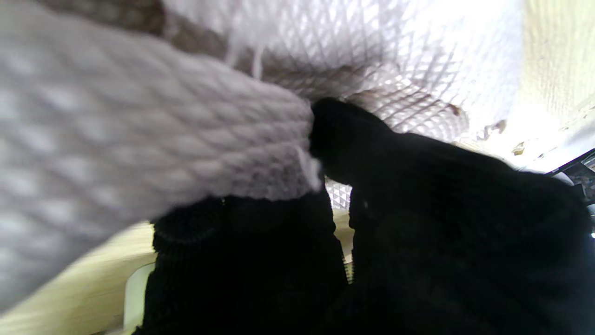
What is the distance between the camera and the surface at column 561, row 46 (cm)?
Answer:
From the viewpoint of this photo, the surface at column 561, row 46 is 12.7 cm away.
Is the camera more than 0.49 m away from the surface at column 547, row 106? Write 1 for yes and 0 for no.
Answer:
0
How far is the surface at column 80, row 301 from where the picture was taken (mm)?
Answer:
The surface at column 80, row 301 has a depth from the camera of 159 mm.
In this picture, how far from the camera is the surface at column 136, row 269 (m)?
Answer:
From the lens, the surface at column 136, row 269 is about 0.150 m away.
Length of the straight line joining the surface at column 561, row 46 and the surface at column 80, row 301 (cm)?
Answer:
As the crow flies, the surface at column 561, row 46 to the surface at column 80, row 301 is 31.2 cm.
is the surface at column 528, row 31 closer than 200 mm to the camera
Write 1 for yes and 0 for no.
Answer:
1
